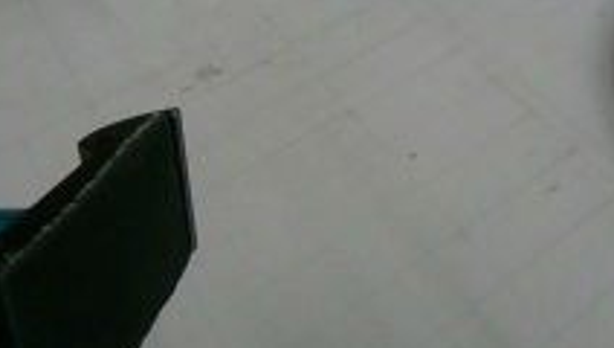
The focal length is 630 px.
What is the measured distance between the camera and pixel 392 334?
16.7 cm

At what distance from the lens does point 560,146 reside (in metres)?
0.191

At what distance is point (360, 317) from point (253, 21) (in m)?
0.127

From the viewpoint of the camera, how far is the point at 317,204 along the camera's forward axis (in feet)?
0.636

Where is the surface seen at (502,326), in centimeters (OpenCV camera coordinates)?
(5.1, 4.0, 16.3)

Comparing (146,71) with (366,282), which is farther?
(146,71)

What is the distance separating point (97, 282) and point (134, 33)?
0.643 ft

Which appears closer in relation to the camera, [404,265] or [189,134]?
[404,265]

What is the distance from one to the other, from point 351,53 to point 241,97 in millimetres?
42

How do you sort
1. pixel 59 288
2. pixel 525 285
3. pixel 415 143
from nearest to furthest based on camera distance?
pixel 59 288
pixel 525 285
pixel 415 143

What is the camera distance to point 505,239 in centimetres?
17.6

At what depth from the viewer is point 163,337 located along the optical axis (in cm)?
17.8

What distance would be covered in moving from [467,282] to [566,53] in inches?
3.79

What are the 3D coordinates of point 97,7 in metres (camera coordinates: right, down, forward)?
(-0.084, -0.068, 0.264)

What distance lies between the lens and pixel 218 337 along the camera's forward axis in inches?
6.91

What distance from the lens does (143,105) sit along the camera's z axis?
22.8 cm

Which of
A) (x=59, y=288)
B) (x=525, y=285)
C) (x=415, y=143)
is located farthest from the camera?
(x=415, y=143)

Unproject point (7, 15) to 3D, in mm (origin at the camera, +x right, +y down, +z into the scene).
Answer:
(-119, -64, 269)

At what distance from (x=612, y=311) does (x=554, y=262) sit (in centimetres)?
1.9

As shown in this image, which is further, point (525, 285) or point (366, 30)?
point (366, 30)

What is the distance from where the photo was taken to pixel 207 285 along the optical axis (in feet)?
0.605

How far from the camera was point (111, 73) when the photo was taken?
24.0 centimetres

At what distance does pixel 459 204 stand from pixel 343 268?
0.128ft
